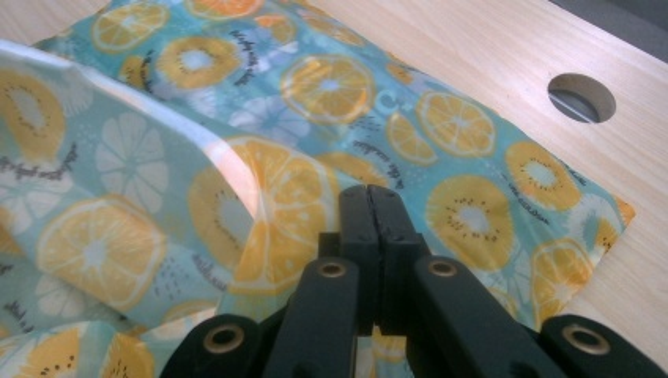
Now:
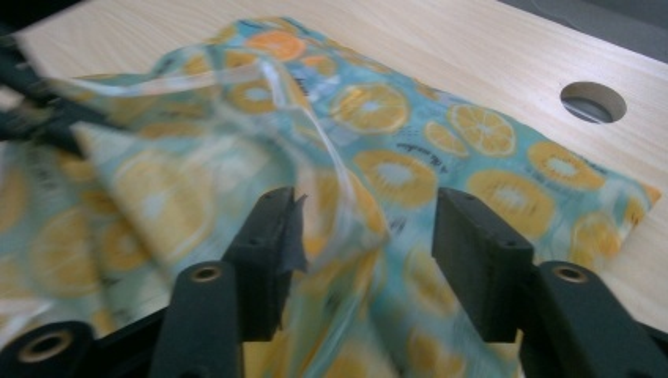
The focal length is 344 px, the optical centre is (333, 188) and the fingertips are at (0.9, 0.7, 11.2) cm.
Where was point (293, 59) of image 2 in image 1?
[246, 16]
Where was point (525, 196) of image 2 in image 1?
[493, 212]
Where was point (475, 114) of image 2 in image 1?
[451, 104]
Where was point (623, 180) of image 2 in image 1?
[600, 192]
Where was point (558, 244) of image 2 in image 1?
[519, 277]
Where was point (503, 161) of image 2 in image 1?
[480, 161]
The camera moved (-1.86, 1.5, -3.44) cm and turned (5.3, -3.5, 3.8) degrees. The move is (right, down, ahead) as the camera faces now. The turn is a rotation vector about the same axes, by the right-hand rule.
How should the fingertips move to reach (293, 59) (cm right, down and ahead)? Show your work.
Match in image 1: (246, 16)
Lens distortion: small
Corrected for the turn = (246, 16) rotated by (-5.3, 3.5, -3.8) degrees = (261, 61)
Parallax in x = 261 - 293 = -32 px
Pixels from centre = 261 - 333 = -72 px
Depth = (focal length * move right - pixels from centre * move ahead) / parallax = (344 * (-1.86) - (-72) * (-3.44)) / (-32) = (-639.84 - 247.68) / (-32) = -887.52 / (-32) = 27.7 cm
Right of the camera = (x - centre x) * depth / focal length = (293 - 333) * 27.7 / 344 = -3.2 cm
Down from the camera = (y - centre y) * depth / focal length = (59 - 188) * 27.7 / 344 = -10.4 cm
Offset = (right, down, depth) - fingertips = (-3.2, -10.4, 27.7) - (0.9, 0.7, 11.2) = (-4.1, -11.1, 16.5) cm
Would the fingertips close on that exact spot? no
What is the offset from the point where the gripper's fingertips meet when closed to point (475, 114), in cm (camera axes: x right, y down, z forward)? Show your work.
Match in image 1: (451, 104)
Lens distortion: small, but the parallax is too slight for a reliable depth
Estimated depth: about 23.2 cm
Right of the camera = (x - centre x) * depth / focal length = (475 - 333) * 23.2 / 344 = 9.6 cm
Down from the camera = (y - centre y) * depth / focal length = (114 - 188) * 23.2 / 344 = -5.0 cm
Offset = (right, down, depth) - fingertips = (9.6, -5.0, 23.2) - (0.9, 0.7, 11.2) = (8.7, -5.7, 12.0) cm
Would the fingertips close on that exact spot? no
